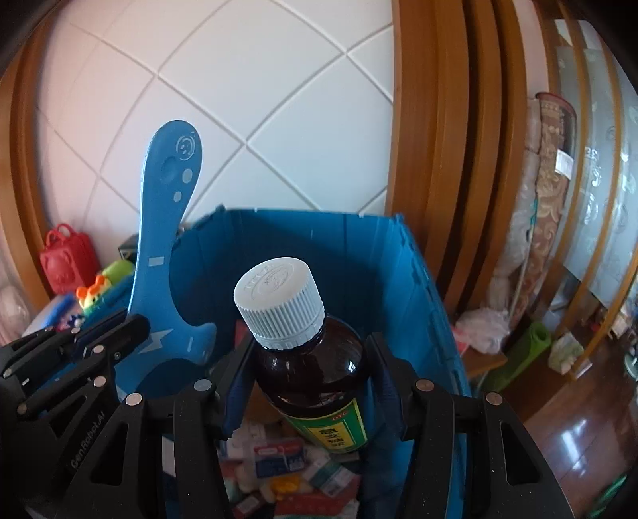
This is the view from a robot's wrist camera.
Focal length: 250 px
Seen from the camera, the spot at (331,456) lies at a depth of 28.4 cm.
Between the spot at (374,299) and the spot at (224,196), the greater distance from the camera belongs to the spot at (224,196).
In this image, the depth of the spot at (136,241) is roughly 67.0 cm.
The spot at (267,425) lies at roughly 31.3 cm from the camera.
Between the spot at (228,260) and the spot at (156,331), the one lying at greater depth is the spot at (228,260).
